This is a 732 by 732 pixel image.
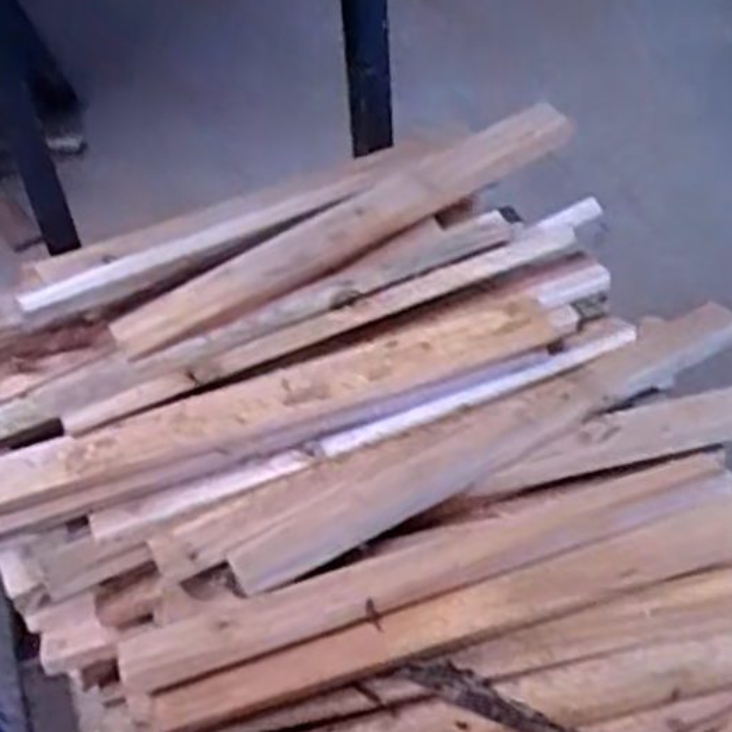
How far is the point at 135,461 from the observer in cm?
78.6

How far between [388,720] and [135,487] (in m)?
0.267

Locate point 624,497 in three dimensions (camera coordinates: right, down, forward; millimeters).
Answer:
(204, 104, 774)

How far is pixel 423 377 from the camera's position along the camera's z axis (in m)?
0.819

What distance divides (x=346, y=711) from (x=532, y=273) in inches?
16.11

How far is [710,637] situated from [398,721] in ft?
0.786

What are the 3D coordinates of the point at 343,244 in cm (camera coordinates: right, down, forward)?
(-2.2, -11.8, 92.5)

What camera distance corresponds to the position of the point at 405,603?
0.723 m

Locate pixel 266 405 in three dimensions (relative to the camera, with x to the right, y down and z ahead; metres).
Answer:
(-0.082, 0.032, 0.795)

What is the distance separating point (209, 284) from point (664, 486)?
45.6 centimetres

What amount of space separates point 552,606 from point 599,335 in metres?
0.261

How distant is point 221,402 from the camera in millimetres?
799

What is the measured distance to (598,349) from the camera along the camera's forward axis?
861 mm

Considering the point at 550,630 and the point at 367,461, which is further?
the point at 367,461

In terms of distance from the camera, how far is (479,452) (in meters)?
0.820

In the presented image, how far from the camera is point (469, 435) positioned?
827mm

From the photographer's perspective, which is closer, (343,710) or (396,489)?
(343,710)

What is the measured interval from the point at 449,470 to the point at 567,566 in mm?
123

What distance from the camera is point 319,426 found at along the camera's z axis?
810mm

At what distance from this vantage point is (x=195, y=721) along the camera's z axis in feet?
2.266

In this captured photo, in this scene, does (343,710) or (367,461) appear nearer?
(343,710)
